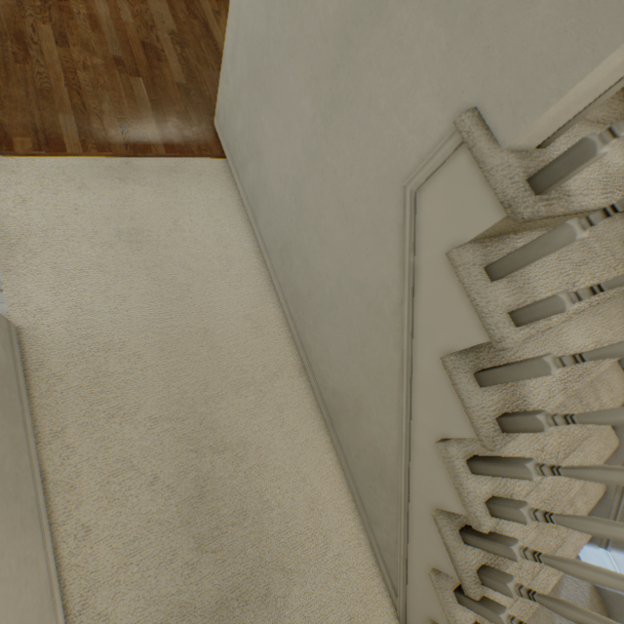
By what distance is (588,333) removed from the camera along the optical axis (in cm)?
123

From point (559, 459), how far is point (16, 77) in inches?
132

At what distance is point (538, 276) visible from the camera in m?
0.91

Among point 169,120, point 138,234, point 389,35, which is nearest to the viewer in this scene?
point 389,35

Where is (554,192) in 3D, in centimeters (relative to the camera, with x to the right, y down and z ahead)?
(56, -28, 73)

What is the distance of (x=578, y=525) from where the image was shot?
2.51ft

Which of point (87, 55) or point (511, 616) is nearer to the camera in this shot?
point (511, 616)

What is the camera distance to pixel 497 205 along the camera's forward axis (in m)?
0.74

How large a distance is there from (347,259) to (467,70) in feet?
2.26

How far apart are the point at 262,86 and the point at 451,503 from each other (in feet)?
6.53

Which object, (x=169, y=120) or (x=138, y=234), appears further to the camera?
(x=169, y=120)

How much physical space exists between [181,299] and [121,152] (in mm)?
1028

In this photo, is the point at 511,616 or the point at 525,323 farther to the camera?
the point at 511,616

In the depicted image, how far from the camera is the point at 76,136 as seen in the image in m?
1.84

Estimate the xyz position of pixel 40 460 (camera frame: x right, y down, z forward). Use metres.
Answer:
(-1.11, 0.61, 1.28)

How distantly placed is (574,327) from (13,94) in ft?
10.1

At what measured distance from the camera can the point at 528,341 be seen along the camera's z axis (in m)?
1.07

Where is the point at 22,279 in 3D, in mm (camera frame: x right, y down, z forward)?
(-1372, -155, 1480)

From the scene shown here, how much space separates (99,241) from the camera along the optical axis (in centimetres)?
168

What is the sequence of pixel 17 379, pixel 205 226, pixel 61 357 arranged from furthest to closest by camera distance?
1. pixel 205 226
2. pixel 61 357
3. pixel 17 379

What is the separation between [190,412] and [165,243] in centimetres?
97

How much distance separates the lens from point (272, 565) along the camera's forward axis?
1.46 metres

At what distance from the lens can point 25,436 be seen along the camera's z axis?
1221 mm
